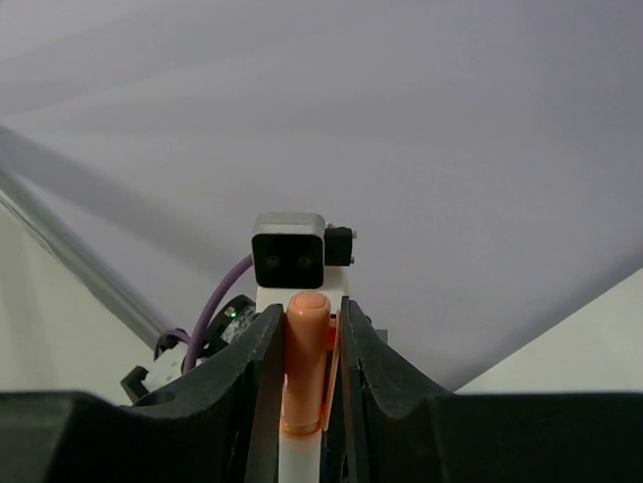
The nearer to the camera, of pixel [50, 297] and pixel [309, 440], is pixel [309, 440].
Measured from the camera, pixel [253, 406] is 0.09 m away.
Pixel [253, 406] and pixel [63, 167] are 0.75 m apart.
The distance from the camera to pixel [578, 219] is 0.61 m.
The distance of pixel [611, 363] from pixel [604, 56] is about 0.37 m.
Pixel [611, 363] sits 0.49 m from the camera.
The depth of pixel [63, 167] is 0.71 m.
